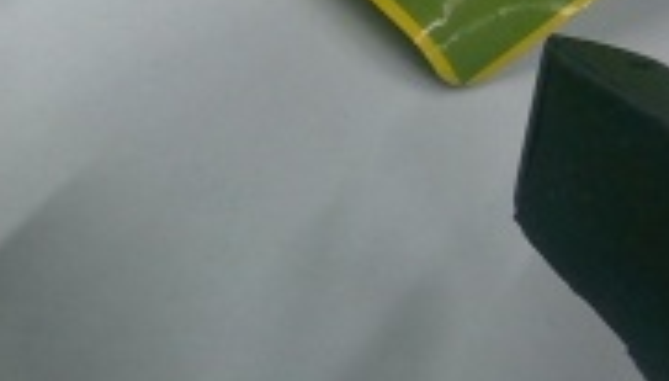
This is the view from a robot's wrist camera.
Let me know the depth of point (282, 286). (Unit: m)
0.113 m or so.

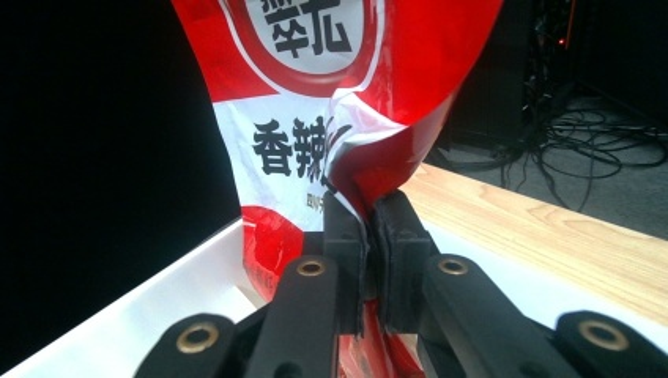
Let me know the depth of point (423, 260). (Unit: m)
0.078 m or so.

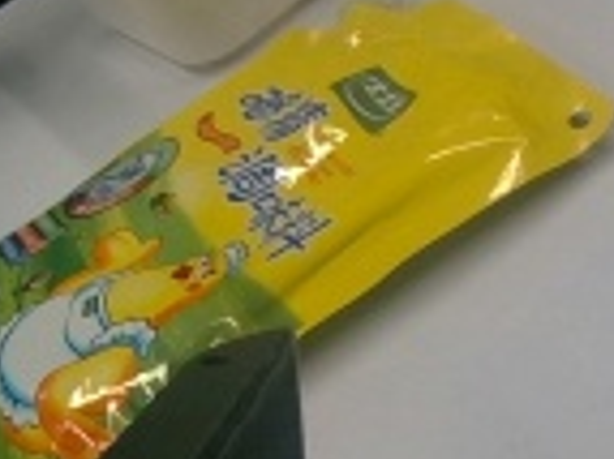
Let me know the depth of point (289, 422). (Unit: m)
0.096 m or so.

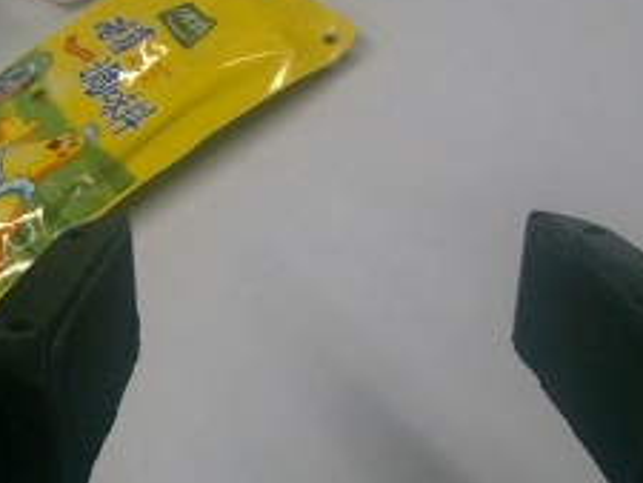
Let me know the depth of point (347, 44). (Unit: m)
0.238 m or so.

